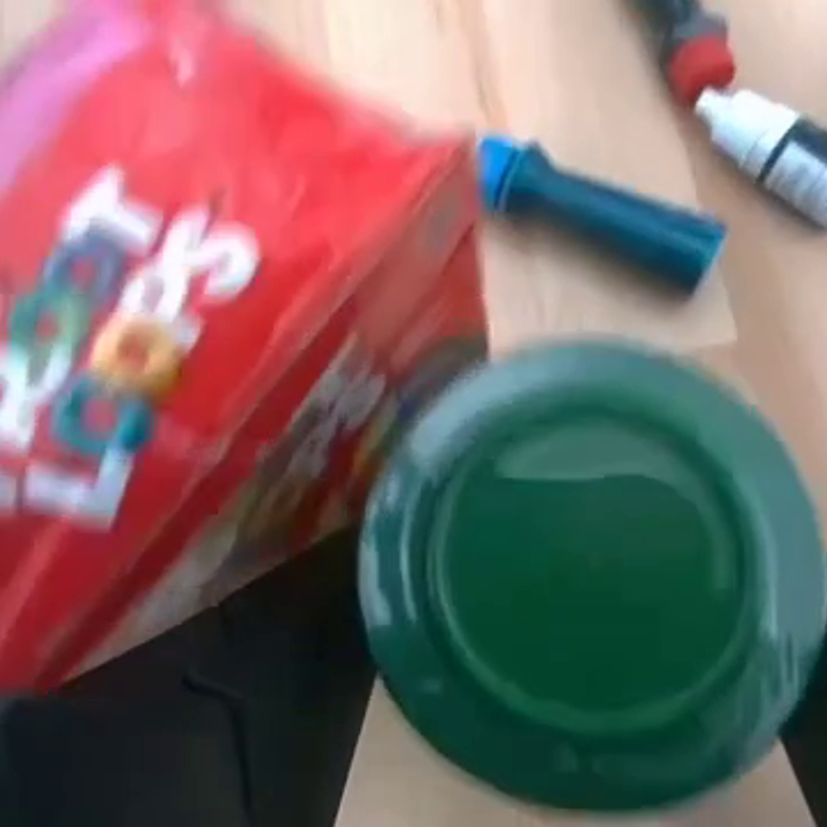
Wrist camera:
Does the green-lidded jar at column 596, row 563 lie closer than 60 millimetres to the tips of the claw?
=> yep
